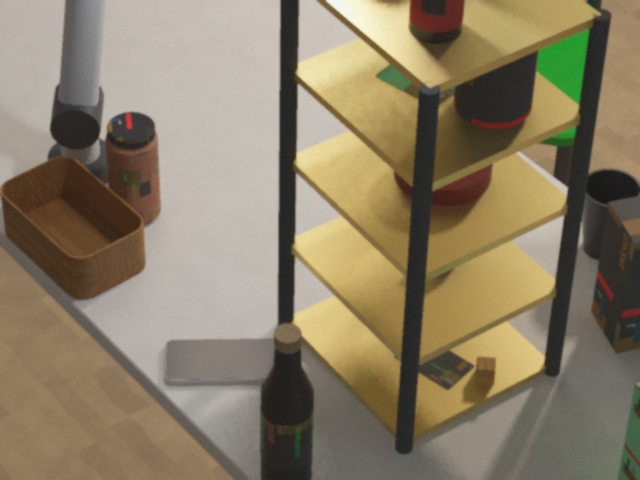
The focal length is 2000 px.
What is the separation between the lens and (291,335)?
2.164 meters

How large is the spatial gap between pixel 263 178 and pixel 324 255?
1.138 ft

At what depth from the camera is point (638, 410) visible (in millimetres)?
2184

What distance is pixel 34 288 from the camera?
387.0 centimetres

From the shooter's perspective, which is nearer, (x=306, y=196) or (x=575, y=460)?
(x=575, y=460)

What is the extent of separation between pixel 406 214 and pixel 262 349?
12.37 inches

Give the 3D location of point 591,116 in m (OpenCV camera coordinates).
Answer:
(0.294, -0.134, 2.174)

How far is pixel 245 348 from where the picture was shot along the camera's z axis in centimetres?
246.0

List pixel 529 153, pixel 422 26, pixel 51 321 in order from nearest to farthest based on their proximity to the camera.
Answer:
pixel 422 26
pixel 51 321
pixel 529 153

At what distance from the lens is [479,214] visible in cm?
225.2

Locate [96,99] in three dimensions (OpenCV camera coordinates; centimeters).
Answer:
(-29.2, -18.3, 261.5)

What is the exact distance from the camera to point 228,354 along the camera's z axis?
2452 millimetres

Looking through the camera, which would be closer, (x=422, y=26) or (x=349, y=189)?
(x=422, y=26)

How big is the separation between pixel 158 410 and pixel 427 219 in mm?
1623

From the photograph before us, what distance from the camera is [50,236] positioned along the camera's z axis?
8.569ft

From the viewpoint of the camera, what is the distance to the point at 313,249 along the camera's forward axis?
7.865ft

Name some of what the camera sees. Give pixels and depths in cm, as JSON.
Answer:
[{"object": "bottle", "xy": [286, 411], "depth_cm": 220.7}, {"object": "block", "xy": [485, 370], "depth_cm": 240.4}]

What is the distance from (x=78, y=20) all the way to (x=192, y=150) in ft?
1.024
